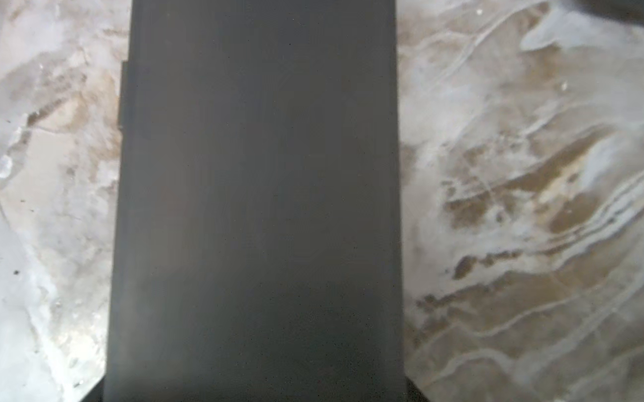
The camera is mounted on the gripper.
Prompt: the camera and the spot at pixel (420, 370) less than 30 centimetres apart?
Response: yep

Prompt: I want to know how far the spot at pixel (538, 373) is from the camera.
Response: 12.8 centimetres

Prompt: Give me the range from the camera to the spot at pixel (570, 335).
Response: 13.2 centimetres

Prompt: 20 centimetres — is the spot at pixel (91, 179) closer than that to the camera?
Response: yep

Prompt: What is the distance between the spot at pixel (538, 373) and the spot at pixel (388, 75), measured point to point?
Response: 10.6 centimetres

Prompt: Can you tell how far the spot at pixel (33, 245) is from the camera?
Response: 10.4 centimetres

